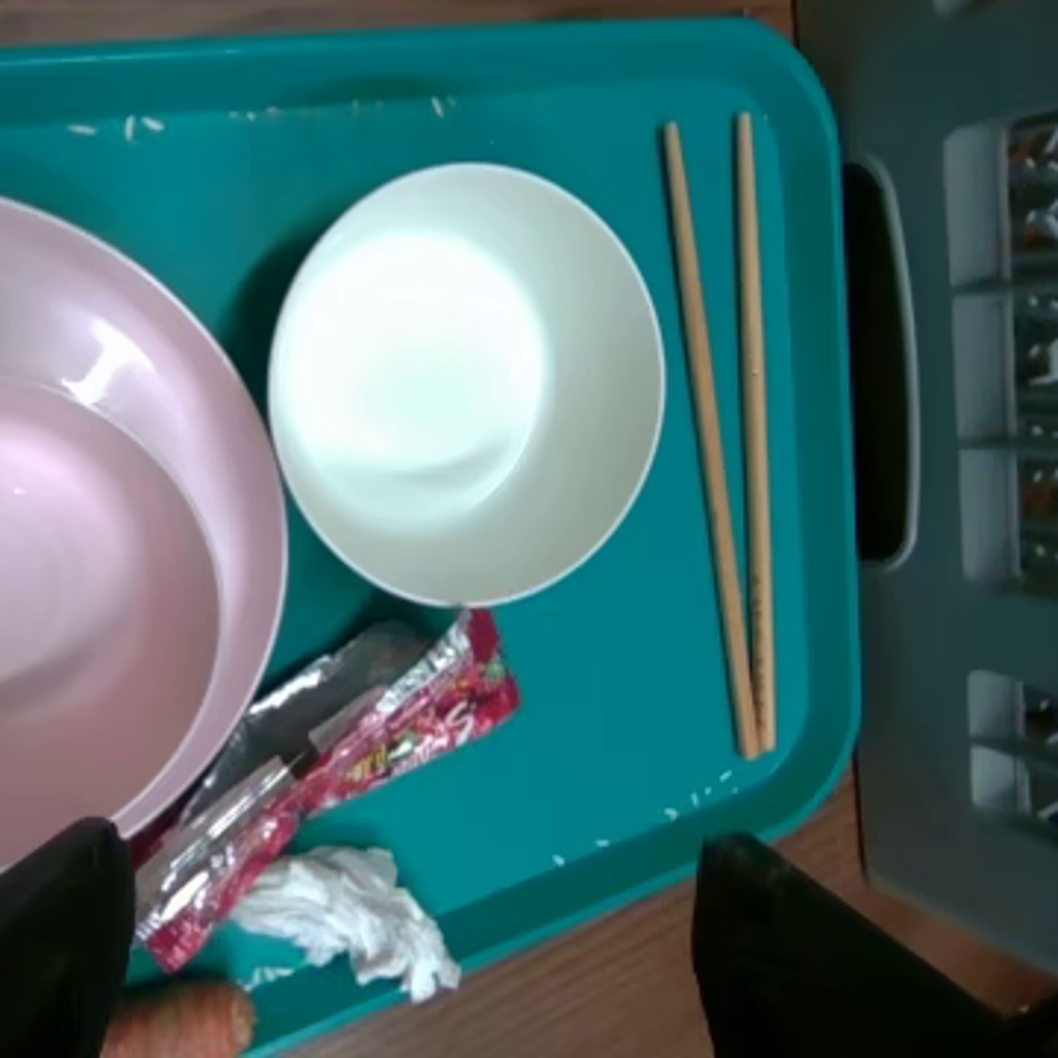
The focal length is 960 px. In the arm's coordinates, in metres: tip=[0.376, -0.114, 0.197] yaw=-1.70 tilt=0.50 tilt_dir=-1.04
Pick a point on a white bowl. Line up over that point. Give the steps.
White bowl: at (468, 339)
Spot straight below the gripper: (155, 559)
Error right in the picture: about 0.103 m
Error up in the picture: about 0.061 m
Picture right, in the arm's axes = (cos(yaw), sin(yaw)) = (cos(-1.70), sin(-1.70)) = (-0.129, -0.992)
Picture up, in the arm's axes = (-sin(yaw), cos(yaw)) = (0.992, -0.129)
Move = error right * picture right + error up * picture up = 0.103 * (-0.129, -0.992) + 0.061 * (0.992, -0.129) = (0.047, -0.110) m
New position = tip + move = (0.376, -0.114) + (0.047, -0.110) = (0.423, -0.224) m
Length of the move = sqrt(0.047^2 + (-0.110)^2) = 0.120 m
Already lined up (within 0.02 m)? 0.120 >= 0.02, so no
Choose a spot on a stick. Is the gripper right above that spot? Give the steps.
Stick: at (671, 133)
Spot straight below the gripper: (155, 559)
Error right in the picture: about 0.176 m
Error up in the picture: about 0.130 m
Picture right, in the arm's axes = (cos(yaw), sin(yaw)) = (cos(-1.70), sin(-1.70)) = (-0.129, -0.992)
Picture up, in the arm's axes = (-sin(yaw), cos(yaw)) = (0.992, -0.129)
Move = error right * picture right + error up * picture up = 0.176 * (-0.129, -0.992) + 0.130 * (0.992, -0.129) = (0.106, -0.191) m
New position = tip + move = (0.376, -0.114) + (0.106, -0.191) = (0.482, -0.305) m
Length of the move = sqrt(0.106^2 + (-0.191)^2) = 0.218 m
Lined up (within 0.02 m)? 0.218 >= 0.02, so no
